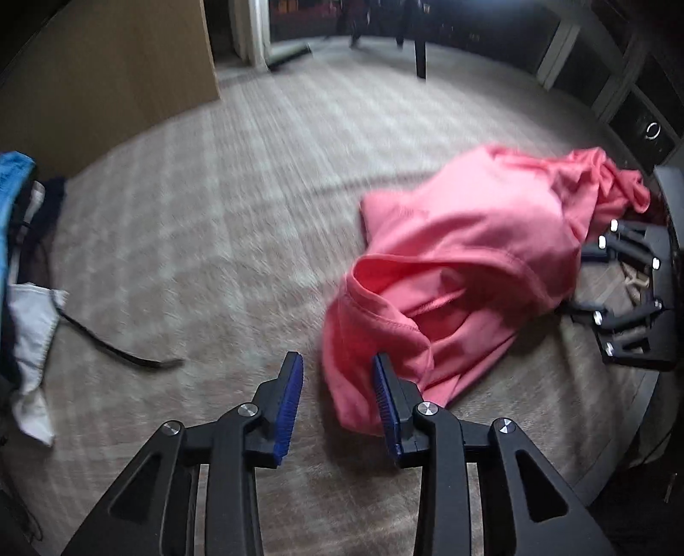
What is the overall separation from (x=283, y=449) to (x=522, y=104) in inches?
26.70

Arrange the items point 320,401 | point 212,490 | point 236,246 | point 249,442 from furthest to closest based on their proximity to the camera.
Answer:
point 236,246
point 320,401
point 249,442
point 212,490

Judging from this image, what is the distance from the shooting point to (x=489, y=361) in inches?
5.48

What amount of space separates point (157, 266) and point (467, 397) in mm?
232

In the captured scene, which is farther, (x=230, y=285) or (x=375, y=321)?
(x=230, y=285)

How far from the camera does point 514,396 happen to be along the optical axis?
14.0 cm

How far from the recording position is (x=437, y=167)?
216 millimetres

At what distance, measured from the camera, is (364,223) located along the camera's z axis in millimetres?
182

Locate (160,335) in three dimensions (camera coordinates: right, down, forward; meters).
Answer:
(-0.116, 0.031, 0.141)

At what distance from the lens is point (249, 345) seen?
14.5 cm

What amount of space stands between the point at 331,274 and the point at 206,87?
0.28m

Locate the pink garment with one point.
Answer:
(462, 274)

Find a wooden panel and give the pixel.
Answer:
[107,73]

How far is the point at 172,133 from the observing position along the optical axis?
22.0 cm

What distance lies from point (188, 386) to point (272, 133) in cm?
22.9

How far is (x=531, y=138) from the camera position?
283 mm

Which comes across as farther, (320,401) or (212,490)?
(320,401)

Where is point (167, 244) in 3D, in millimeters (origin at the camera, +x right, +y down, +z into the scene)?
(-129, -32, 166)

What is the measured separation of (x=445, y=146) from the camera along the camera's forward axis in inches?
9.13

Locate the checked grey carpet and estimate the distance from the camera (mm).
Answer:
[205,223], 174 mm
